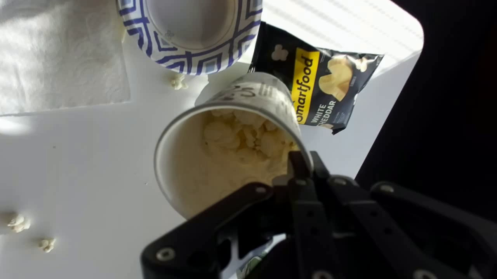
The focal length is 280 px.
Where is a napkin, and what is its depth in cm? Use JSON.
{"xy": [63, 70], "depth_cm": 30.5}
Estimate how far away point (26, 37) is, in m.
0.29
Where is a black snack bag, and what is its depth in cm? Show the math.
Pixel: (325, 74)
Edges: (250, 64), (357, 94)
Size in pixels = √((357 - 250)² + (94 - 64)²) = 111 px
Physical size ≈ 14.5 cm
Distance = focal length × physical size / size in pixels = 280 × 14.5 / 111 = 36.6 cm
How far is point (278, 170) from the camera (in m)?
0.21
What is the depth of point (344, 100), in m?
0.38
